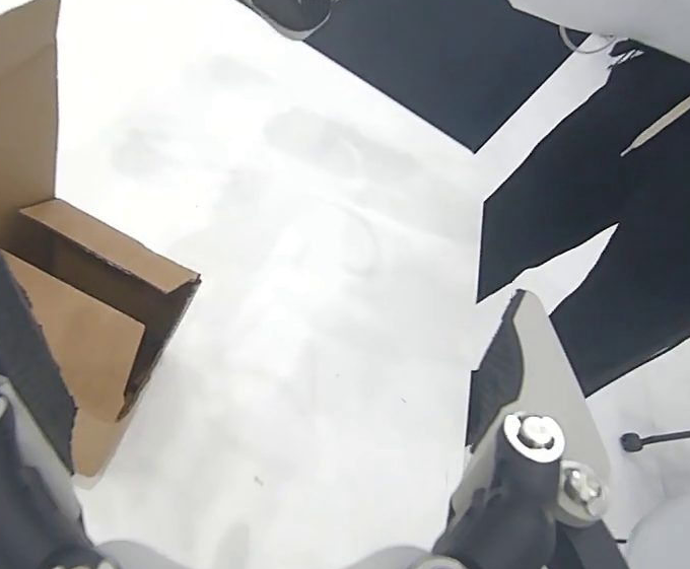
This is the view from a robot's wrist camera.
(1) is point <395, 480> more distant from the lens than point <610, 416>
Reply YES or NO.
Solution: NO
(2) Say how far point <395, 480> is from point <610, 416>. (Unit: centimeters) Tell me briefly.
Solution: About 165.0 cm, straight-line.
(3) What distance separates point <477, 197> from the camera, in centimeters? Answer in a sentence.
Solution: It's about 58.3 cm away.
